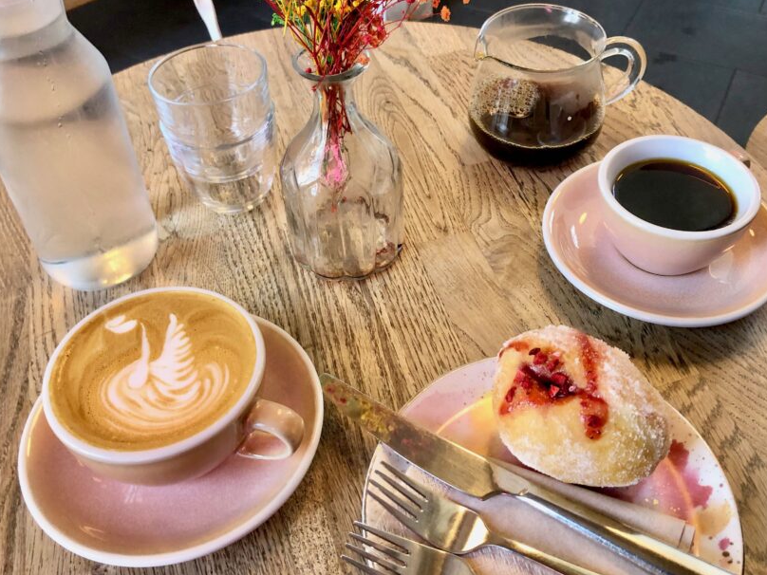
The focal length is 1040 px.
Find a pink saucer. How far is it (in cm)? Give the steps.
Position in the image: (181, 504)
Edge pixels: (45, 530), (322, 425)
Size in the image = √((322 - 45)² + (530 - 425)²) = 296 px
Real size ≈ 14.8 cm
Distance = focal length · real size / size in the image = 1040 · 14.8 / 296 = 52.0 cm
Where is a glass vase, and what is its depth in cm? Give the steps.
Position in the image: (340, 184)
Edge pixels: (303, 52), (352, 277)
Size in the image = √((352 - 303)² + (277 - 52)²) = 230 px
Real size ≈ 14.3 cm
Distance = focal length · real size / size in the image = 1040 · 14.3 / 230 = 64.7 cm
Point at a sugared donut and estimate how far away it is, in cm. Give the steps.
Position in the image: (578, 410)
Edge pixels: (498, 355), (658, 462)
Size in the image = √((658 - 498)² + (462 - 355)²) = 192 px
Real size ≈ 9.6 cm
Distance = focal length · real size / size in the image = 1040 · 9.6 / 192 = 52.0 cm
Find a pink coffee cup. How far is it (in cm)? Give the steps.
Position in the image: (200, 442)
Edge pixels: (50, 427), (301, 419)
Size in the image = √((301 - 50)² + (427 - 419)²) = 251 px
Real size ≈ 12.1 cm
Distance = focal length · real size / size in the image = 1040 · 12.1 / 251 = 50.1 cm
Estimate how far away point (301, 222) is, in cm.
64.5
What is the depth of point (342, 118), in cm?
60.7
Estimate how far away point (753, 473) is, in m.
0.537
